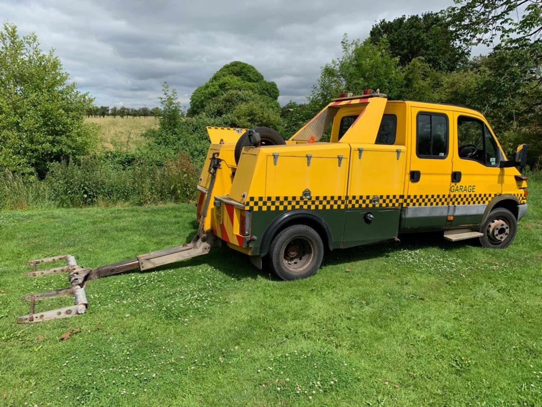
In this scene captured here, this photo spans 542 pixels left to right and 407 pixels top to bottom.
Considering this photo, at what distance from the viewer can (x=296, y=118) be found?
1812cm

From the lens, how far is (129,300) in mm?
4348

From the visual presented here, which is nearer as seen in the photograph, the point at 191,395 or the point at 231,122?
the point at 191,395

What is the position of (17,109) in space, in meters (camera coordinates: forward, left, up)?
(11.81, 8.45, 3.13)

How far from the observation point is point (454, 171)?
599cm

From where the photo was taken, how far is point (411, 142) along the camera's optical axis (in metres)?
5.58

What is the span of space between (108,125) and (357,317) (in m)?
29.8

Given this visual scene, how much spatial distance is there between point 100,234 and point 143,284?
3.07m

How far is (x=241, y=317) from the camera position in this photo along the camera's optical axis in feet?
13.3

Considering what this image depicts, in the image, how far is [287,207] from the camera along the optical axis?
4.83 metres

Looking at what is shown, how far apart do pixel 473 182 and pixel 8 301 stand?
7.17m

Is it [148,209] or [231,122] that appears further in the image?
[231,122]

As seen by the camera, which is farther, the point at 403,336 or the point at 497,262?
the point at 497,262

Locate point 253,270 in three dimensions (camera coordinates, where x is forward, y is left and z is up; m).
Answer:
(5.39, 0.27, -1.02)

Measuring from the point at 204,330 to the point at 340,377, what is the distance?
1.48m

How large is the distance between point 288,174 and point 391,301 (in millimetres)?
2078

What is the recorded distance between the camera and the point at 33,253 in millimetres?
6066

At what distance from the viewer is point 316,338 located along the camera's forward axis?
3.63 meters

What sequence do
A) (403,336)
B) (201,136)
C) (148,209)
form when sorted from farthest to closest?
(201,136) → (148,209) → (403,336)

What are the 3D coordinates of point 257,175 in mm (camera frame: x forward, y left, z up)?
(4566, 169, 366)

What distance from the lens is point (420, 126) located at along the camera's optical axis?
5699 millimetres

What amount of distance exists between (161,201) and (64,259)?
508cm

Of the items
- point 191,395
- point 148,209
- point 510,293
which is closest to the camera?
point 191,395
